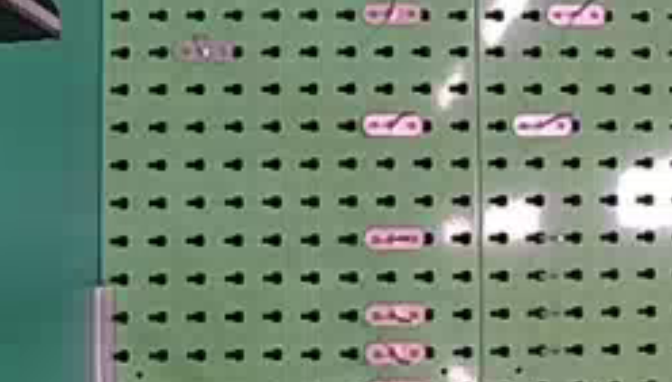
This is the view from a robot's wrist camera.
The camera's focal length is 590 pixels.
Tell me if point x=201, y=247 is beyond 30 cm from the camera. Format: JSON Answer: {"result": true}
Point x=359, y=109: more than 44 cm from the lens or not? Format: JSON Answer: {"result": true}
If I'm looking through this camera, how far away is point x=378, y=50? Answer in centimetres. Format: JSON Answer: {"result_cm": 79.7}
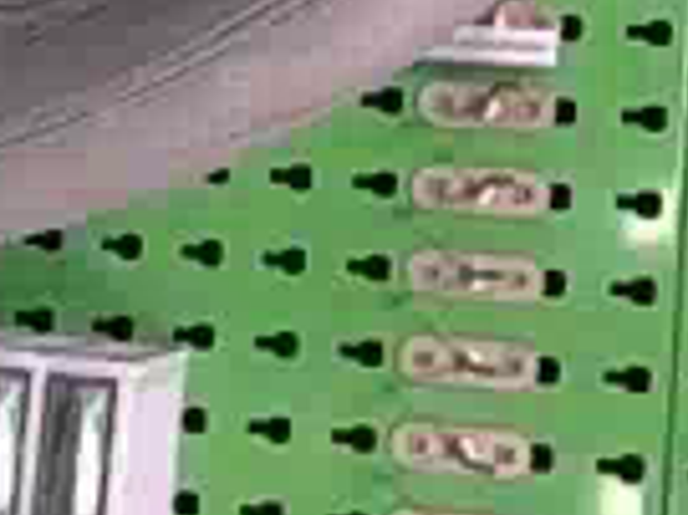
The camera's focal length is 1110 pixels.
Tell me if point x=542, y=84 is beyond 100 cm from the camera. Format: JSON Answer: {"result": false}
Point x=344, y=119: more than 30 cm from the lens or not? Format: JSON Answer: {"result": true}
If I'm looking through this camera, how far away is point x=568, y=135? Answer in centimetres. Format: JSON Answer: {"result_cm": 64.3}
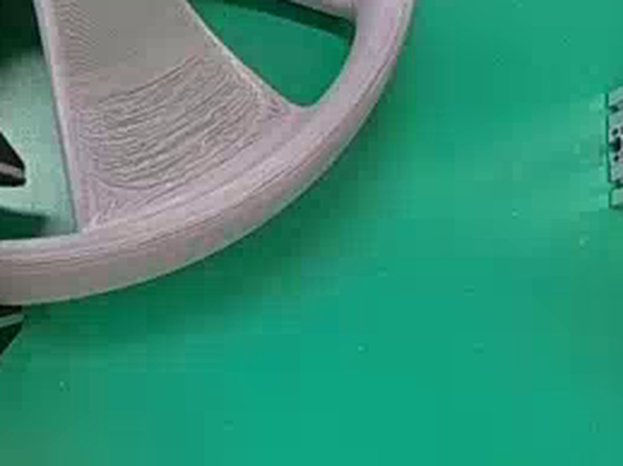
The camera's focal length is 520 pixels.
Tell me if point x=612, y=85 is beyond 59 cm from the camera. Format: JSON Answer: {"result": false}
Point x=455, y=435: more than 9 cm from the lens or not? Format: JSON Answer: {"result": true}
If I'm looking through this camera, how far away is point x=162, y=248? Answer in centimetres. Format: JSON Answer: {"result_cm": 15.7}
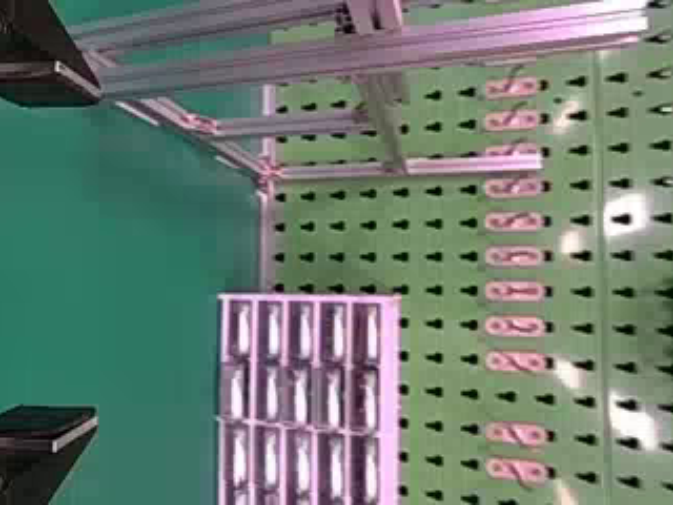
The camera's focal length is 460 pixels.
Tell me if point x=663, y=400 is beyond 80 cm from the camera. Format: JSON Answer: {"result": false}
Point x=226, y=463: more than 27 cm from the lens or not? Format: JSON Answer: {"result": true}
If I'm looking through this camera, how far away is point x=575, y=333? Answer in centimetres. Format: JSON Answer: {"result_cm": 63.2}
